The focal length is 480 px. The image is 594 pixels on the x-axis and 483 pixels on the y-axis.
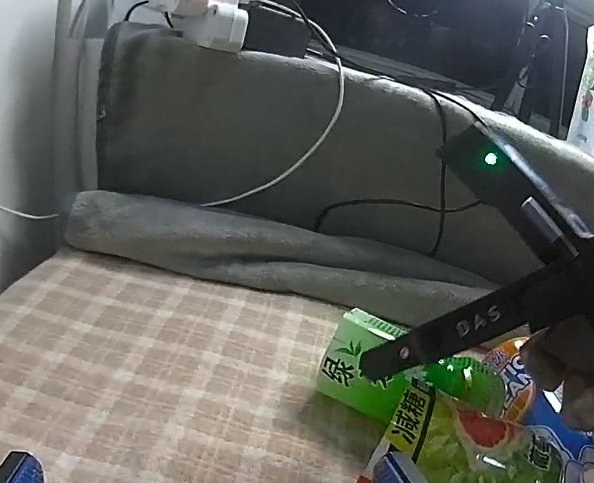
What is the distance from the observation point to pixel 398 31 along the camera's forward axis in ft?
3.699

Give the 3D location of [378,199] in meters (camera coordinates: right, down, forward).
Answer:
(0.075, -0.039, 0.438)

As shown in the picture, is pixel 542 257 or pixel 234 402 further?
pixel 234 402

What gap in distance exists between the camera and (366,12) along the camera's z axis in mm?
1114

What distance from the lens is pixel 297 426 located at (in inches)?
11.36

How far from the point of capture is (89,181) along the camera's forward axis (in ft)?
1.499

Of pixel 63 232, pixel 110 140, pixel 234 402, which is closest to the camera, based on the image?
pixel 234 402

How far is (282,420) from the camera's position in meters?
0.289

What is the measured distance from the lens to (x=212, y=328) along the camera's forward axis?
0.358m

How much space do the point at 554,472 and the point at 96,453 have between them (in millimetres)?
242

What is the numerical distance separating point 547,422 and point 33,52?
50.8 centimetres

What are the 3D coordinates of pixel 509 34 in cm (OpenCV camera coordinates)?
(56.6, -55.1, 109.2)

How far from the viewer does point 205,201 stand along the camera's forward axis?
0.460 meters

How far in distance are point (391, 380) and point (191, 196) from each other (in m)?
0.269

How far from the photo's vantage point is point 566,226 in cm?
19.8

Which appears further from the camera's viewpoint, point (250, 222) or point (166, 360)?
point (250, 222)

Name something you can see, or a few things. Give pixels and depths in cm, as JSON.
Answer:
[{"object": "power strip", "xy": [202, 1], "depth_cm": 37.6}, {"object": "grapefruit tea bottle", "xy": [468, 473], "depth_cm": 19.5}, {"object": "plaid cloth", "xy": [138, 433], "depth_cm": 25.0}, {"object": "grey blanket", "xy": [257, 243], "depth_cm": 42.1}]

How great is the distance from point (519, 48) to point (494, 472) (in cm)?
44.2
